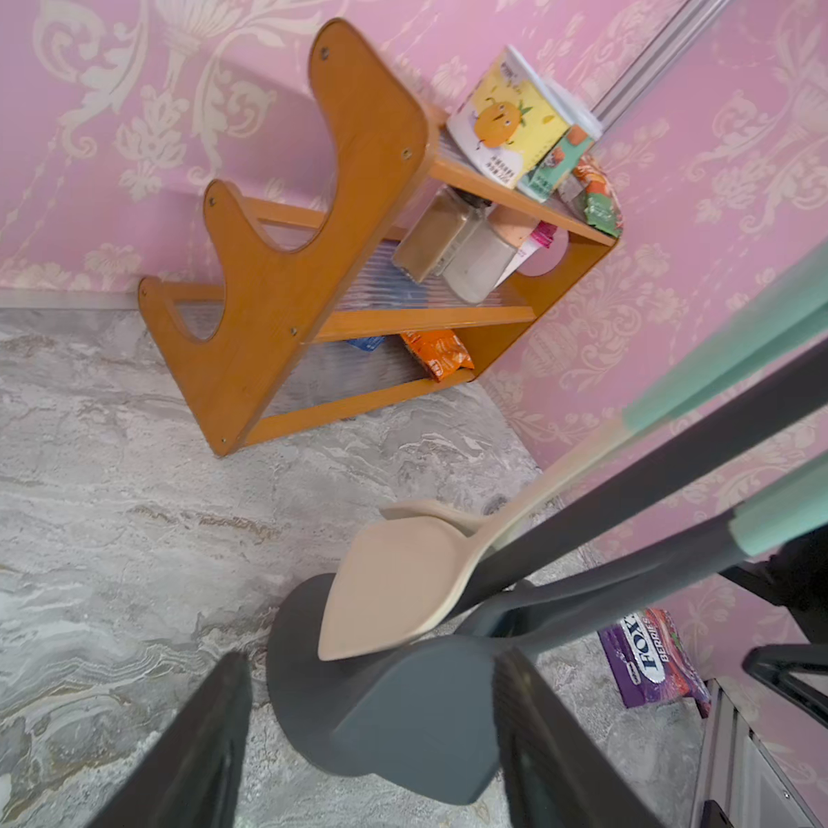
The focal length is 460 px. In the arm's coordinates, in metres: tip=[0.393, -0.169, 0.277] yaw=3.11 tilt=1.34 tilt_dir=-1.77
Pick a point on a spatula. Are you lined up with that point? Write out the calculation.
Spatula: pixel (408, 564)
Going straight down, the gripper lands: below the picture
Offset right in the picture ≈ 0.106 m
Offset up in the picture ≈ 0.110 m
Picture right, in the arm's axes = (cos(yaw), sin(yaw)) = (cos(3.11), sin(3.11)) = (-1.000, 0.032)
Picture up, in the arm's axes = (-sin(yaw), cos(yaw)) = (-0.032, -1.000)
Move = offset right · picture right + offset up · picture up = 0.106 · (-1.000, 0.032) + 0.110 · (-0.032, -1.000) = (-0.110, -0.107) m
Target = tip + move = (0.393, -0.169) + (-0.110, -0.107) = (0.283, -0.276) m
Distance to move = √((-0.110)² + (-0.107)²) = 0.153 m
Lined up (within 0.02 m)? 0.153 ≥ 0.02, so no
